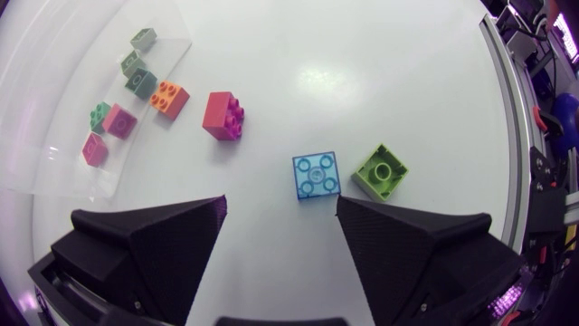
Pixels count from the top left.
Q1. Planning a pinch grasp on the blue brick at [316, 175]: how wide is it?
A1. 3.1 cm.

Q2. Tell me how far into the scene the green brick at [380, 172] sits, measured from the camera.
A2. 14.2 cm.

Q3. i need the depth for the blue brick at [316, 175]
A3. 14.4 cm.

